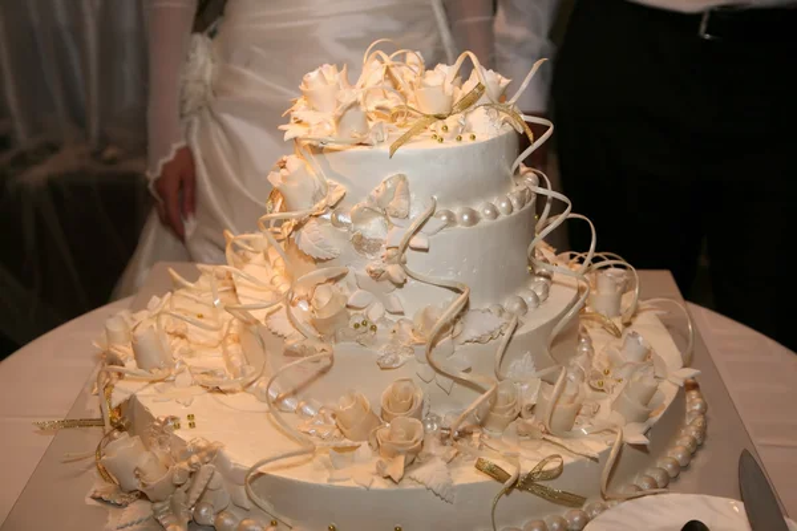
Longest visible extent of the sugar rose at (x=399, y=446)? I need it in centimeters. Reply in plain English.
Physically, the sugar rose at (x=399, y=446) is about 5.2 cm in length.
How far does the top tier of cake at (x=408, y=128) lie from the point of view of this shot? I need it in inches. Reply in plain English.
The z-distance from the camera to the top tier of cake at (x=408, y=128) is 43.4 in.
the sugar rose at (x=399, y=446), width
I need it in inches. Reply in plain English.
The true width of the sugar rose at (x=399, y=446) is 1.5 in.
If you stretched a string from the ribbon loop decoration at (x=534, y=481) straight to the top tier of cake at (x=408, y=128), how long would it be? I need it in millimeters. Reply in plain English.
The actual distance between the ribbon loop decoration at (x=534, y=481) and the top tier of cake at (x=408, y=128) is close to 319 mm.
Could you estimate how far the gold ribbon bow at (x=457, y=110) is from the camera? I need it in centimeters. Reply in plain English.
The gold ribbon bow at (x=457, y=110) has a depth from the camera of 110.3 cm.
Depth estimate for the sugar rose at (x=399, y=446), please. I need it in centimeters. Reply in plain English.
The camera sees the sugar rose at (x=399, y=446) at a depth of 104.1 cm.
